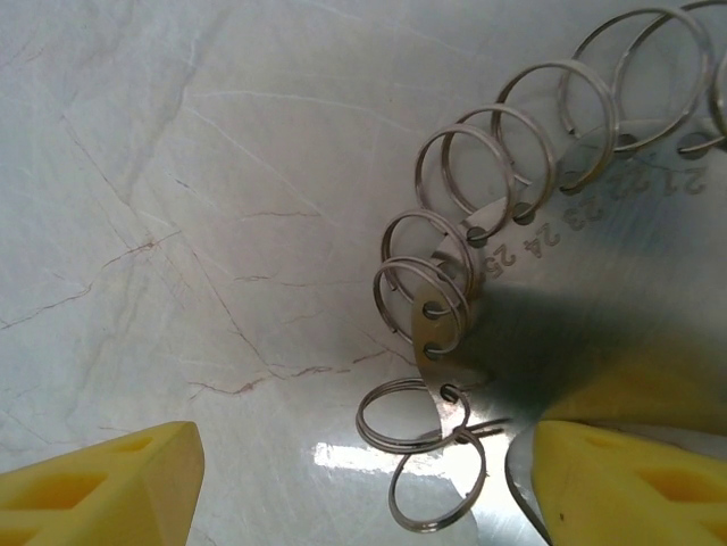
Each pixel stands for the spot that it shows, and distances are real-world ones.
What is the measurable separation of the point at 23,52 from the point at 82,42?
34 millimetres

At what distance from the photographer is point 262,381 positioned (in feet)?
0.402

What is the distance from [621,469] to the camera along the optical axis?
69 millimetres

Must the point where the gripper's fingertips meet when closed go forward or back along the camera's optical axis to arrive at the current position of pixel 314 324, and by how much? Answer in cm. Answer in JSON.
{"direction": "forward", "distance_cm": 2.0}

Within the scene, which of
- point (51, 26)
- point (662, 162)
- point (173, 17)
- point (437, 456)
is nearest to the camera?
point (662, 162)

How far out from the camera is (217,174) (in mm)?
122

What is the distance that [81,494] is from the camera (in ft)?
0.239

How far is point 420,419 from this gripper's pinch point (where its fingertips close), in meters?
0.016

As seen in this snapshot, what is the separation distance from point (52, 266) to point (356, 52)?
0.447ft

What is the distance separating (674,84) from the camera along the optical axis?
0.074 metres

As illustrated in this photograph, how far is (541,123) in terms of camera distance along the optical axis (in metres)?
0.084

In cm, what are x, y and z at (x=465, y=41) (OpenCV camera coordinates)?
(2.1, -4.7, 8.9)

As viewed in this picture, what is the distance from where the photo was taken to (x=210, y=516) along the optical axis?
139 millimetres

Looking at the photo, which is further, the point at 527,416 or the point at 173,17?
the point at 173,17

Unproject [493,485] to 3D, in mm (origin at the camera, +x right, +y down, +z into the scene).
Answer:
(30, 46, 97)

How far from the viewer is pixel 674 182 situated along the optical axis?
0.076 m

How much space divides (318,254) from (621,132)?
6.8 centimetres

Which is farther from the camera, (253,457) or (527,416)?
(253,457)

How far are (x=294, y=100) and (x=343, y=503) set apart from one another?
0.102m

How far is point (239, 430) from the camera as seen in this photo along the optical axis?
0.422 feet

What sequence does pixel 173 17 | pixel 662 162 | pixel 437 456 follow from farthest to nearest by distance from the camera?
pixel 173 17 → pixel 437 456 → pixel 662 162

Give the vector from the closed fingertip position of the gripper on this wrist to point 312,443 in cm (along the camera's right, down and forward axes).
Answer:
(-1.3, 0.9, 2.5)

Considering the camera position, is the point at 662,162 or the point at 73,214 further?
the point at 73,214

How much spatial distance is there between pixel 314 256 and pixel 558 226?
2.19 inches

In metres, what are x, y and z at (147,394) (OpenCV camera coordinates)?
(-0.069, 0.039, 0.146)

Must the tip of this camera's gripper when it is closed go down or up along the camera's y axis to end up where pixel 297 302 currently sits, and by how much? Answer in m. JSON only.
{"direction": "up", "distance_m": 0.028}

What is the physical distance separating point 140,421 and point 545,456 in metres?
0.128
